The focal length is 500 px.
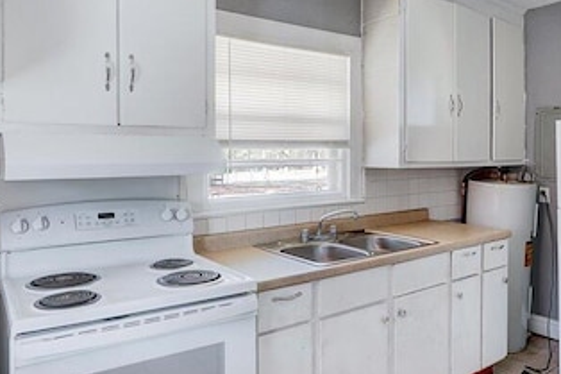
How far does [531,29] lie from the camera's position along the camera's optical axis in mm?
3595

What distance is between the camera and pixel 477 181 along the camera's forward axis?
11.7 feet

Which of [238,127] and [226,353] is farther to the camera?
[238,127]

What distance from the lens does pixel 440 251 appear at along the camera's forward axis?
263 centimetres

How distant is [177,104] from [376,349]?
1452 mm

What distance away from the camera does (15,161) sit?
5.29 feet

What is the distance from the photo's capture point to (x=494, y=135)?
3.37 metres

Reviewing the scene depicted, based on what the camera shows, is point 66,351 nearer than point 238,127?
Yes

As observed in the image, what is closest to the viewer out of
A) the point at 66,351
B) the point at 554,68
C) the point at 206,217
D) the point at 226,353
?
the point at 66,351

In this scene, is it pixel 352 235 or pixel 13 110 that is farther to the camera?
pixel 352 235

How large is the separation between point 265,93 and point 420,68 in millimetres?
964

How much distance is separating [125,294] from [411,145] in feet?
6.09

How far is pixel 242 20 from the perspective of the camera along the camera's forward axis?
2.52m

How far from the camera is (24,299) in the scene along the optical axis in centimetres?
164

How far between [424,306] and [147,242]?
4.68 feet

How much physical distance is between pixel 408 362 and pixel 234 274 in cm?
114

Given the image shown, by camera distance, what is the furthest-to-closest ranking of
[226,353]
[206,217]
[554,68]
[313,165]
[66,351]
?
1. [554,68]
2. [313,165]
3. [206,217]
4. [226,353]
5. [66,351]

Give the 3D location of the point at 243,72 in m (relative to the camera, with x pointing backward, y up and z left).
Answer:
(-2.57, 0.61, 0.19)

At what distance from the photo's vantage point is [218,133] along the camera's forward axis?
251 centimetres

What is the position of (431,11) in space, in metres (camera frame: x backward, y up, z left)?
(-2.91, 1.07, -0.92)

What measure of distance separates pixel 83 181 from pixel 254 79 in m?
1.03

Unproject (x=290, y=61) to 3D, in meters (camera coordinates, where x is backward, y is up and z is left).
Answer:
(-2.74, 0.71, -0.06)

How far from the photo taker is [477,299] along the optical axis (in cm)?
291
